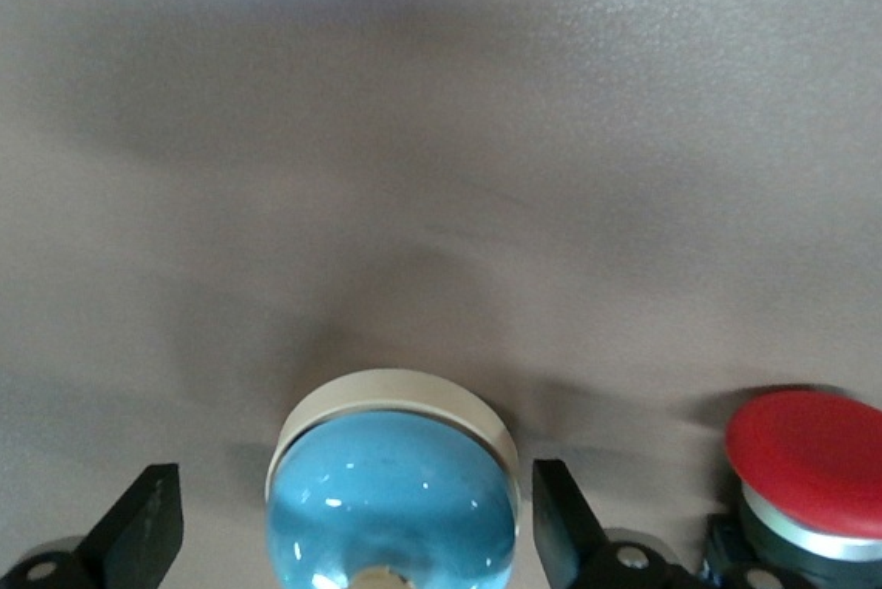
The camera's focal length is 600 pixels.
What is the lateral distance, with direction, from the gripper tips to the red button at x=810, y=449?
It's 91 mm right.
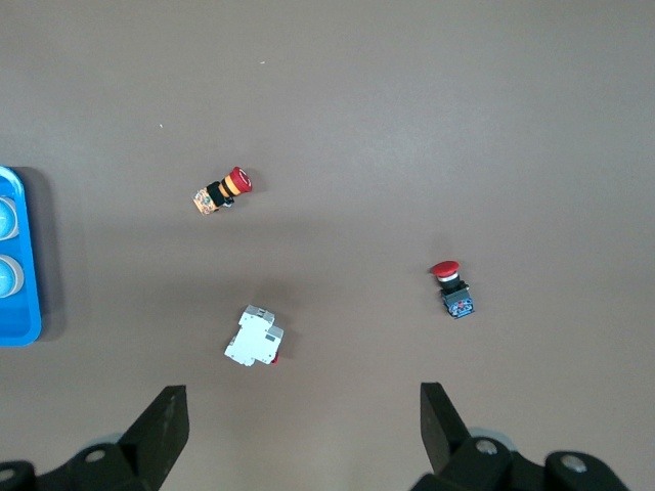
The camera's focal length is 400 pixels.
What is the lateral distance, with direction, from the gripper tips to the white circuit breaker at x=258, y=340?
It's 88 mm left.
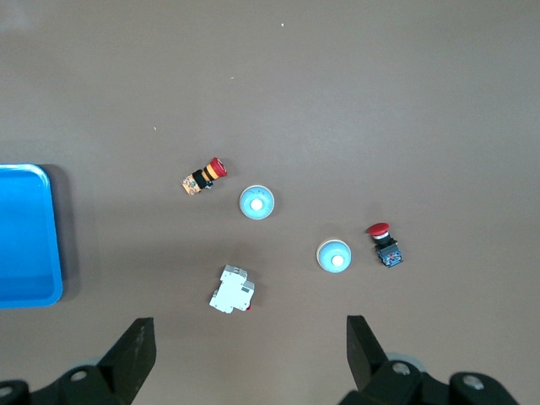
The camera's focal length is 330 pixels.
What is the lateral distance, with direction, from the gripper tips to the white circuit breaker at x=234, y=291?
It's 53 mm left.
